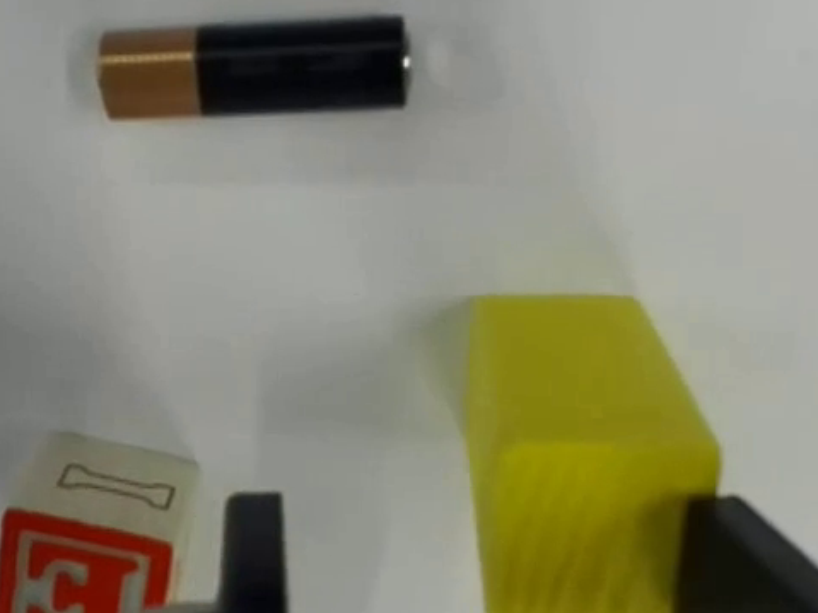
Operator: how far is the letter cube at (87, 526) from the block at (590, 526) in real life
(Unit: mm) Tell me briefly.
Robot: Approximately 81 mm.
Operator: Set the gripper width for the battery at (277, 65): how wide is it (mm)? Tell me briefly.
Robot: 13 mm, roughly.
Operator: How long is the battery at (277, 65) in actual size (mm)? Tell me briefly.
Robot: Estimated 47 mm.
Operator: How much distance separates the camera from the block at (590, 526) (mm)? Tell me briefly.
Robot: 163 mm or so.
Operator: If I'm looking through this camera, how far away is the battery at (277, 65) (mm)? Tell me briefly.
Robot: Around 185 mm.
